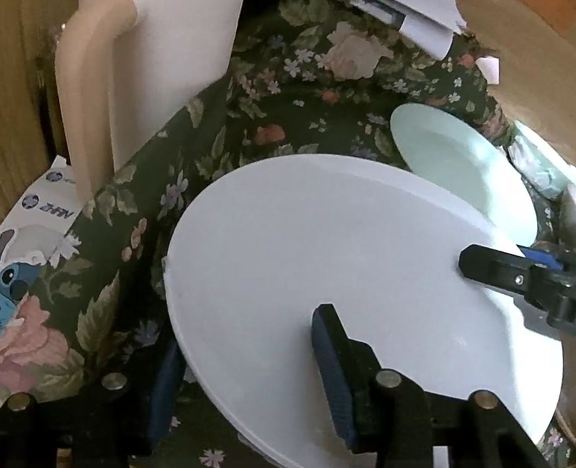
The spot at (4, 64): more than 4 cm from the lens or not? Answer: Yes.
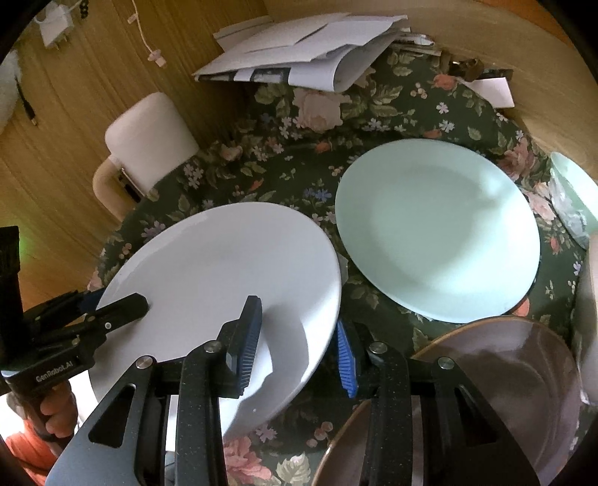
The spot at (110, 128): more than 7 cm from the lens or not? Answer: Yes.
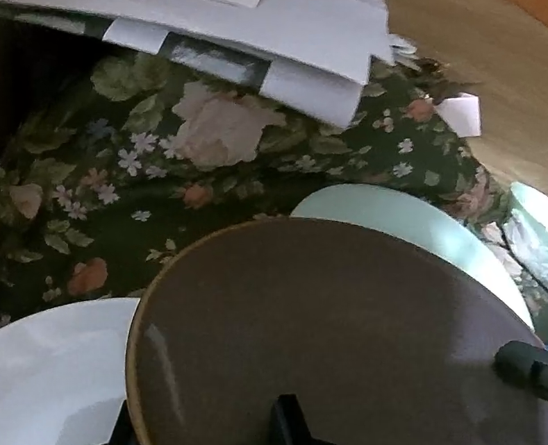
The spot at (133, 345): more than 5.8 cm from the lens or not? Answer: Yes.
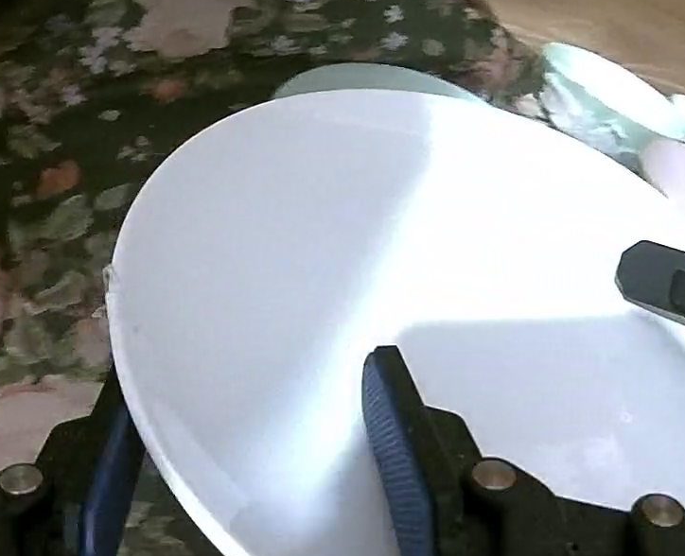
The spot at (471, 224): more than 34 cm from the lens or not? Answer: No.
